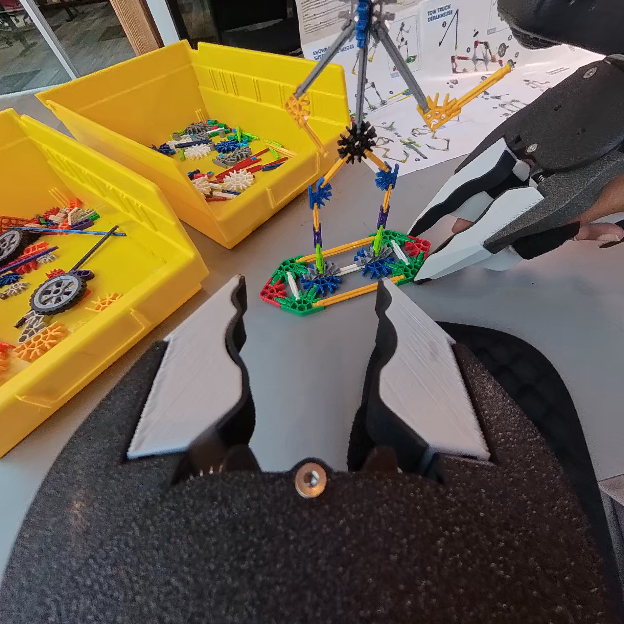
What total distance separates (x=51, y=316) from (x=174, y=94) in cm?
36.5

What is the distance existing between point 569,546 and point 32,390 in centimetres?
25.4

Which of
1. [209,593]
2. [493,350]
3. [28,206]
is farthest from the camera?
[28,206]

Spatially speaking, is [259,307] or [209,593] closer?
[209,593]

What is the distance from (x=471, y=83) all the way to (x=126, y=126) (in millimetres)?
547

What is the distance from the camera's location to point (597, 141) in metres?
0.141

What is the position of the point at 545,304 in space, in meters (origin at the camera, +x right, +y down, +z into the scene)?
(0.194, -0.006, 0.222)

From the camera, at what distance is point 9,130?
29.7 cm

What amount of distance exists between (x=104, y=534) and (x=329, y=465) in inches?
5.86

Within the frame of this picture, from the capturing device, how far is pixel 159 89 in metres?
0.391

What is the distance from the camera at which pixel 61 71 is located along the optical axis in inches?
123.95

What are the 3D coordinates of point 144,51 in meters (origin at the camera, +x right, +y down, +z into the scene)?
(-1.144, -1.784, 1.857)

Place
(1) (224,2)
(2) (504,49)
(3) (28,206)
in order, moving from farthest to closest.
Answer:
(1) (224,2)
(2) (504,49)
(3) (28,206)

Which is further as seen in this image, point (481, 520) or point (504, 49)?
point (504, 49)

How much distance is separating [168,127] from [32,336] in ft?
1.173

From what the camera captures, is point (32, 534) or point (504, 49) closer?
point (32, 534)

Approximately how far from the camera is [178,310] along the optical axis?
0.258 meters

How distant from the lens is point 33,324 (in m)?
0.250

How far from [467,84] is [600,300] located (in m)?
0.439

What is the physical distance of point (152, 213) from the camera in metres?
0.214

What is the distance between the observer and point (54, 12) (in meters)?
4.452

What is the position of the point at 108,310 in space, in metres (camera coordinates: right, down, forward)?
(-0.145, -0.001, 0.198)

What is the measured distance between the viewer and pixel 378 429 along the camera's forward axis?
0.076 meters
